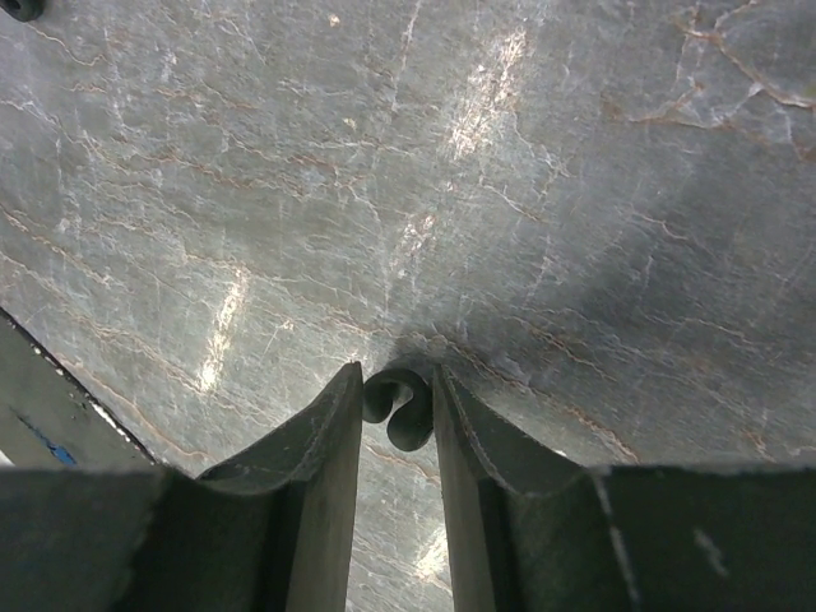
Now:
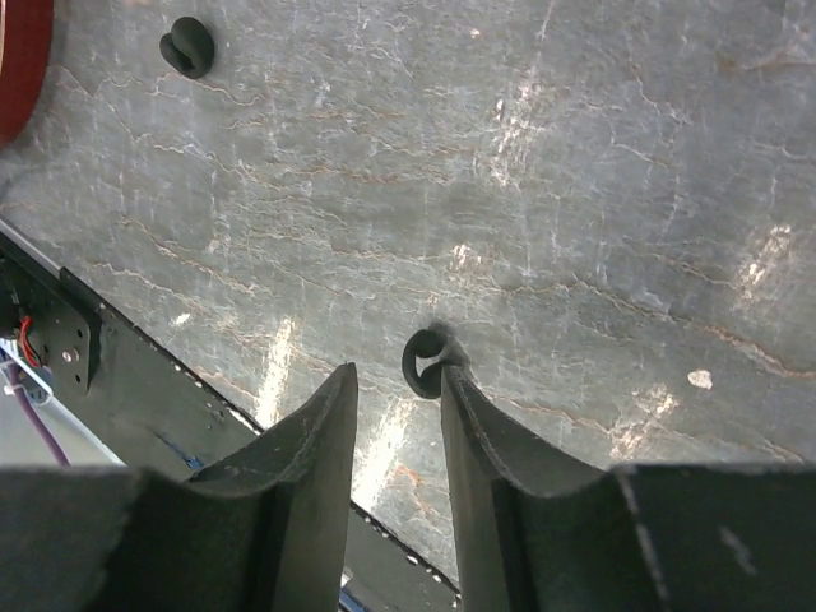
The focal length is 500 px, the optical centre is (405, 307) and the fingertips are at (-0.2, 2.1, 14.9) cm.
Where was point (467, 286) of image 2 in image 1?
[323, 317]
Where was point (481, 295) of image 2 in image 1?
[337, 330]
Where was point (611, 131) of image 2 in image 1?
[480, 169]
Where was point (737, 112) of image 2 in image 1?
[618, 171]
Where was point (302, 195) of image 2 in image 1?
[152, 185]
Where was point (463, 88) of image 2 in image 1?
[320, 87]
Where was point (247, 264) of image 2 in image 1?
[100, 252]
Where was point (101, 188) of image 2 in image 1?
out of view
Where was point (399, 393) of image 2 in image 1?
[257, 417]
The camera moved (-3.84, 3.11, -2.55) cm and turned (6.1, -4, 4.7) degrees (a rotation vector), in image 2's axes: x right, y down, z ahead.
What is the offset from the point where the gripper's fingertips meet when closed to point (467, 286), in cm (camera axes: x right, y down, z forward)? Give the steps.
Same point in image 1: (323, 317)
Lens distortion: small
With the camera's turn undone = (323, 317) rotated by (-6.1, 4, -4.7) degrees = (361, 375)
Parallax in x = 361 - 467 = -106 px
Pixels from centre = 361 - 405 = -44 px
Depth = (focal length × move right - pixels from centre × move ahead) / parallax = (500 × (-3.84) - (-44) × (-2.55)) / (-106) = (-1920 - 112.2) / (-106) = -2032.2 / (-106) = 19.2 cm
Right of the camera = (x - centre x) × depth / focal length = (467 - 405) × 19.2 / 500 = 2.4 cm
Down from the camera = (y - centre y) × depth / focal length = (286 - 307) × 19.2 / 500 = -0.8 cm
Offset = (right, down, depth) - fingertips = (2.4, -0.8, 19.2) - (-0.2, 2.1, 14.9) = (2.6, -2.9, 4.3) cm
Would the fingertips close on that exact spot? no
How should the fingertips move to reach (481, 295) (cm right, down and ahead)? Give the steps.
Same point in image 1: (337, 330)
Lens distortion: small
With the camera's turn undone = (337, 330) rotated by (-6.1, 4, -4.7) degrees = (376, 388)
Parallax in x = 376 - 481 = -105 px
Pixels from centre = 376 - 405 = -29 px
Depth = (focal length × move right - pixels from centre × move ahead) / parallax = (500 × (-3.84) - (-29) × (-2.55)) / (-105) = (-1920 - 73.95) / (-105) = -1993.95 / (-105) = 19.0 cm
Right of the camera = (x - centre x) × depth / focal length = (481 - 405) × 19.0 / 500 = 2.9 cm
Down from the camera = (y - centre y) × depth / focal length = (295 - 307) × 19.0 / 500 = -0.5 cm
Offset = (right, down, depth) - fingertips = (2.9, -0.5, 19.0) - (-0.2, 2.1, 14.9) = (3.1, -2.6, 4.1) cm
Would the fingertips close on that exact spot? no
